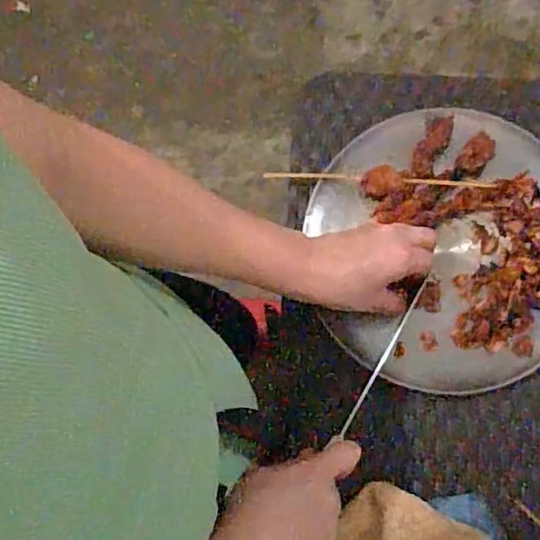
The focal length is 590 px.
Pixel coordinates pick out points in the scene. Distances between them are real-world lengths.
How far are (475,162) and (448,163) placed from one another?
1.04 inches

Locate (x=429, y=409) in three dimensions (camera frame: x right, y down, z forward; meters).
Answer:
(0.148, 0.128, 0.518)

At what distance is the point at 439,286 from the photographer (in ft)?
1.822

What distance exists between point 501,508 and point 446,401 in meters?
0.107

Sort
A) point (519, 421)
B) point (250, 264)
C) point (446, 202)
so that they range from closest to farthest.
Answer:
point (250, 264), point (519, 421), point (446, 202)

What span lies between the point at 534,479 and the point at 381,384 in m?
0.164

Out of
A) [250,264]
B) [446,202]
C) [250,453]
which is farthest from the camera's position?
[446,202]

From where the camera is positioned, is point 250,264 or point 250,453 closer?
point 250,453

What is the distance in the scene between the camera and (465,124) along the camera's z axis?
0.571 m

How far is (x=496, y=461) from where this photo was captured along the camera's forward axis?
49.8 cm

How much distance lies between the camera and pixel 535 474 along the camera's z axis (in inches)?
19.34

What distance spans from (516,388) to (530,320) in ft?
0.212

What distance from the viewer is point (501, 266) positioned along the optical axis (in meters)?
0.536

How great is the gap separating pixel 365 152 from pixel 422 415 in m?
0.263

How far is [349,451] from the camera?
422mm

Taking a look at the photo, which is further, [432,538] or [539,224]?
[539,224]

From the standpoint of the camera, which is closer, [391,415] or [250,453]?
[250,453]

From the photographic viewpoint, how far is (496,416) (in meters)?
0.509

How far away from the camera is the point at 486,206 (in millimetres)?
553

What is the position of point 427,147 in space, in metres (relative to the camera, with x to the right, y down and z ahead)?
(0.158, -0.120, 0.583)

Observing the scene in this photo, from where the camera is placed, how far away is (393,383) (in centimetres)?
52.4

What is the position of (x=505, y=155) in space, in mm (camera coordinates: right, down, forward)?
(229, -111, 561)

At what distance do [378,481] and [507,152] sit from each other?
33.6 cm
